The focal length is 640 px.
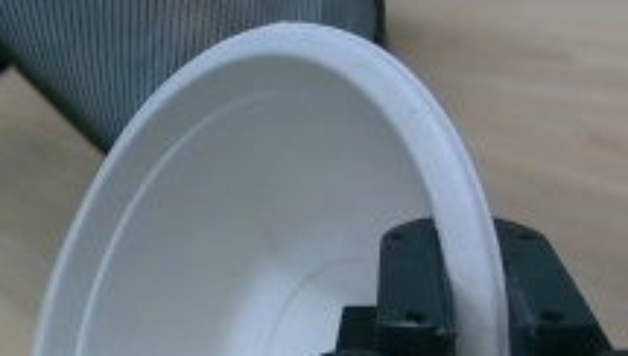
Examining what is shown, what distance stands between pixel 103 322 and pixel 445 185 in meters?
0.146

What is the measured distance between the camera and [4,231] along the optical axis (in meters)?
0.421

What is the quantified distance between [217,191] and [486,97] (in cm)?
17.8

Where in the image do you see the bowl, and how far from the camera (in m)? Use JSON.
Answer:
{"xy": [226, 319], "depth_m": 0.203}

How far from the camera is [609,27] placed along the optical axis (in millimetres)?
323

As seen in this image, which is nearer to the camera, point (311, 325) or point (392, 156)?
point (392, 156)

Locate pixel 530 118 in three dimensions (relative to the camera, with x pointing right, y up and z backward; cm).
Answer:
(10.5, 2.9, -29.9)

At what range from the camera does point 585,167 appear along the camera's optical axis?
0.262 meters

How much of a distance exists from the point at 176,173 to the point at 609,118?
0.194 m

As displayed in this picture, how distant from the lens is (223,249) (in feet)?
0.662

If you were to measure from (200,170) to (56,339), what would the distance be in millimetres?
68

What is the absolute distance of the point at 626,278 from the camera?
217 millimetres

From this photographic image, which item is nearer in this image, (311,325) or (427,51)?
(311,325)

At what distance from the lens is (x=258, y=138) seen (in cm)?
18.6

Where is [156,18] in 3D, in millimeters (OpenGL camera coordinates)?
(-67, 69, -297)

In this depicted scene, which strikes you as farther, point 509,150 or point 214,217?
point 509,150

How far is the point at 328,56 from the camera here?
0.452 ft

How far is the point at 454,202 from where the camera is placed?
9.1 centimetres
